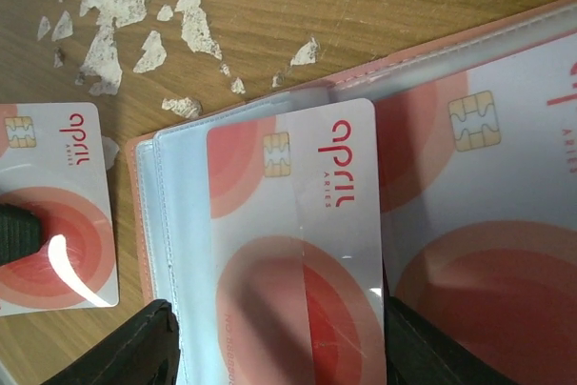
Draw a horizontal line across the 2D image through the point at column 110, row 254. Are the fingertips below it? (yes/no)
Yes
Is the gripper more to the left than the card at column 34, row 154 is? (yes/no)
No
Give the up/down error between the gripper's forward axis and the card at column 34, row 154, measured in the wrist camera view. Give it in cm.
Up 2.4 cm
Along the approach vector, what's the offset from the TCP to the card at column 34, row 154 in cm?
5.6 cm
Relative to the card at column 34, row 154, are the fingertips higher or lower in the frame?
Lower
